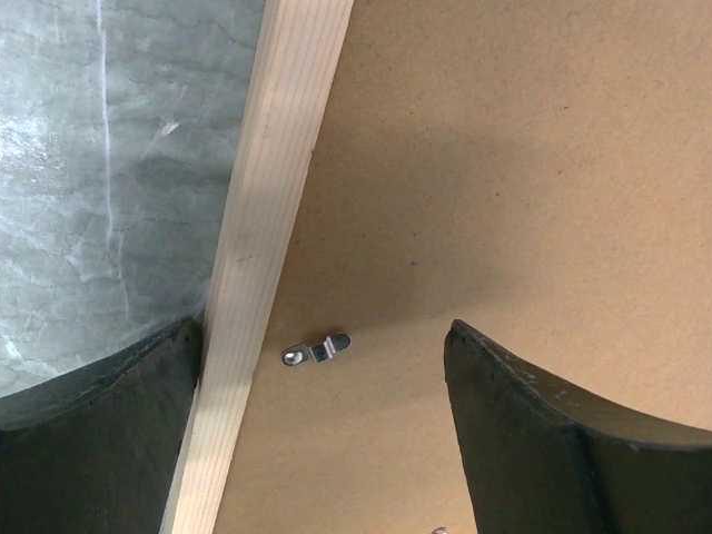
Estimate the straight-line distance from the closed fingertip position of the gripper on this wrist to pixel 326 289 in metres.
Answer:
0.011

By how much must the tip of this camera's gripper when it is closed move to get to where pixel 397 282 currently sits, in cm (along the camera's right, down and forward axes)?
(2.4, -1.4, 0.7)

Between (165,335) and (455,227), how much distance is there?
9.1cm

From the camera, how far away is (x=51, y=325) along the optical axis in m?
0.136

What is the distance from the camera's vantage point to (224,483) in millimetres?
170

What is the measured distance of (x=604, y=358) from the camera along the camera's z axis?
0.209 metres

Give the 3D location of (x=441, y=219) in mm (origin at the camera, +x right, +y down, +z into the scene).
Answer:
(26, -15, 150)

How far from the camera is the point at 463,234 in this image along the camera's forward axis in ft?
0.508

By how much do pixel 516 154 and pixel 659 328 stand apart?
121mm

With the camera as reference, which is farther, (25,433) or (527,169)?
(527,169)

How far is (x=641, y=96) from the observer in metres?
0.150

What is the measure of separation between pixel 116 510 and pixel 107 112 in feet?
0.288

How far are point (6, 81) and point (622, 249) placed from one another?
0.642 feet

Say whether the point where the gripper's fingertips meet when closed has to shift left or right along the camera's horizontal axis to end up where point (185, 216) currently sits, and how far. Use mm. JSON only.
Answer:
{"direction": "left", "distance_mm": 37}

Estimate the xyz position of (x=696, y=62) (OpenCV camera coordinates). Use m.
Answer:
(0.105, -0.063, 0.150)

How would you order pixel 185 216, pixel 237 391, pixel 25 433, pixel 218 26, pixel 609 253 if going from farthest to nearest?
pixel 609 253 > pixel 237 391 > pixel 185 216 > pixel 218 26 > pixel 25 433

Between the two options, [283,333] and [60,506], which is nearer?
[60,506]

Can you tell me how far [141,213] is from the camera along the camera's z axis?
127 mm

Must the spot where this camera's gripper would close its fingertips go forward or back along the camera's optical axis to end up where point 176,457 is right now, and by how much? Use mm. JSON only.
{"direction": "back", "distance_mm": 25}

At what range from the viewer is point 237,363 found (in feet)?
0.484

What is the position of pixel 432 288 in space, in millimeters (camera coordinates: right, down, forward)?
(25, 7, 162)

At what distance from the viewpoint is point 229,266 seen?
13.3 centimetres

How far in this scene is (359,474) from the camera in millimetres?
198

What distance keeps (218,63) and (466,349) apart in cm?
9.3

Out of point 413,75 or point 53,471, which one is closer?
point 53,471

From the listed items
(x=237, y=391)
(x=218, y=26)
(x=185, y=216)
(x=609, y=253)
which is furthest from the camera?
(x=609, y=253)
